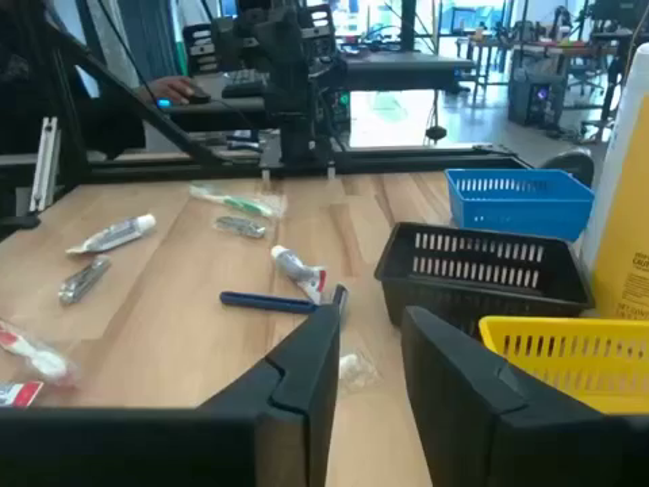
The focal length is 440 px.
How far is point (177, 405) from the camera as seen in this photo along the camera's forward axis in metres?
0.29

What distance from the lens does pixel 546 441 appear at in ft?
0.16

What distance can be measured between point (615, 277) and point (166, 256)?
42.7cm

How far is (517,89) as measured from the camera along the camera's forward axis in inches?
151.74

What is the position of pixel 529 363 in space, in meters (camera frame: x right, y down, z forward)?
(0.131, 0.077, 0.276)

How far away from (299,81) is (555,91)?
3749 mm

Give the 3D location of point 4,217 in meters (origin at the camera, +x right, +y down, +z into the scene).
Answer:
(-0.459, -0.038, 0.641)

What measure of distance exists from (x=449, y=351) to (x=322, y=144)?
69.8 cm

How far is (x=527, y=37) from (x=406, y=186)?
384.7cm

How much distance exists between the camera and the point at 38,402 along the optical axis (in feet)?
0.98

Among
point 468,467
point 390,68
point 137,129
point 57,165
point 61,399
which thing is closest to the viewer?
point 468,467

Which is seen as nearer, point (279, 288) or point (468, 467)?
point (468, 467)

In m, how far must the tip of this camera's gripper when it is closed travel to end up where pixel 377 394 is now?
0.21

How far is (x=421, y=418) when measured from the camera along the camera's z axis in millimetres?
90

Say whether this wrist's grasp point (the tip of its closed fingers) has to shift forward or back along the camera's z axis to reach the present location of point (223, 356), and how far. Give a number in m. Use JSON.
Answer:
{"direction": "forward", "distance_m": 0.230}

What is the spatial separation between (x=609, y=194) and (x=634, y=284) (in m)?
0.07

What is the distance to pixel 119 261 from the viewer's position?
1.575ft

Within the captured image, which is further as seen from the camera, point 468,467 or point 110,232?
point 110,232

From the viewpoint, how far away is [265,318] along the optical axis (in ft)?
1.25

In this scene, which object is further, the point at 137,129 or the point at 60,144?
the point at 137,129

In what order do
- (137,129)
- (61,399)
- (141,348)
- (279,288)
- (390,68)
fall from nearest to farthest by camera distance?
1. (61,399)
2. (141,348)
3. (279,288)
4. (137,129)
5. (390,68)

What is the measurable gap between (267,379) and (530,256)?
38.5 centimetres

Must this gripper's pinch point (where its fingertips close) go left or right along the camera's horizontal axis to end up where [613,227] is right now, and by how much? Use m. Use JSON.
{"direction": "right", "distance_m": 0.199}

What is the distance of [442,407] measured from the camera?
0.08 meters

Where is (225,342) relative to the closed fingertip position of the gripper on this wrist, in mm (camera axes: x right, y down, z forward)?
(-93, 60, 243)

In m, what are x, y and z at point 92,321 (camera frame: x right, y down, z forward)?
(-0.200, 0.067, 0.384)

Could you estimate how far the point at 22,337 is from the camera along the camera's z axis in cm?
34.8
